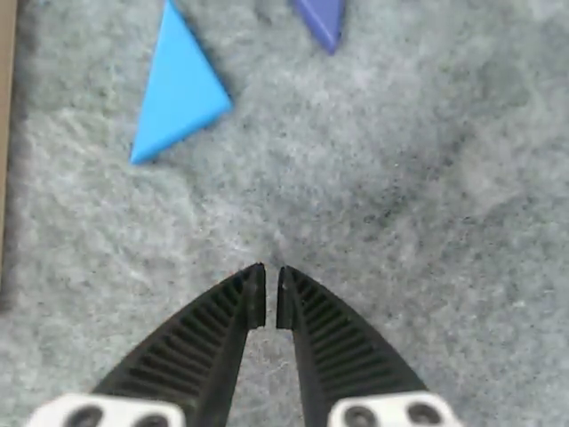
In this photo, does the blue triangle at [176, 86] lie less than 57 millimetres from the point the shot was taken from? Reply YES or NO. NO
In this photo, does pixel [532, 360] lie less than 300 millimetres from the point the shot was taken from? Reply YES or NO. YES
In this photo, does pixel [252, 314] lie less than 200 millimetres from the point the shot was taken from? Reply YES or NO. YES
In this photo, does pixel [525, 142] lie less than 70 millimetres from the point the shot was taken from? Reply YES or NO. NO
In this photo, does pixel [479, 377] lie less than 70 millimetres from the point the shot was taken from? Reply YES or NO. NO
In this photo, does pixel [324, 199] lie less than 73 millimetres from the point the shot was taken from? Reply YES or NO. NO
